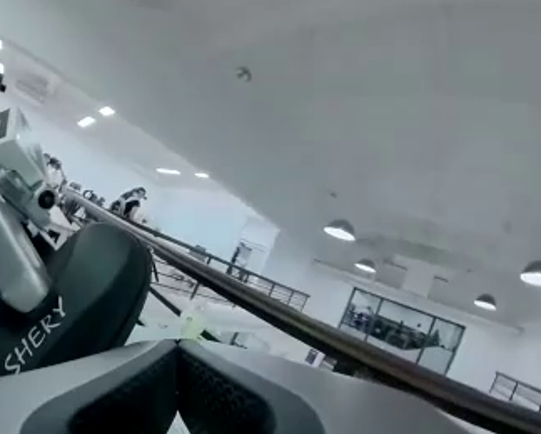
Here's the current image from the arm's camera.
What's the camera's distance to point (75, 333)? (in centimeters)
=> Approx. 9.4 centimeters.
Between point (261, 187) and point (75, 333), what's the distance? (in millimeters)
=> Approx. 5215 millimeters.
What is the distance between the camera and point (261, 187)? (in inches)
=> Approx. 207.4 inches.
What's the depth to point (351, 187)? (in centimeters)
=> Approx. 549.6 centimeters.
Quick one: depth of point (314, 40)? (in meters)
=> Approx. 2.678 meters.
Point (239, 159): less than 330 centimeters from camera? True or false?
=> False.
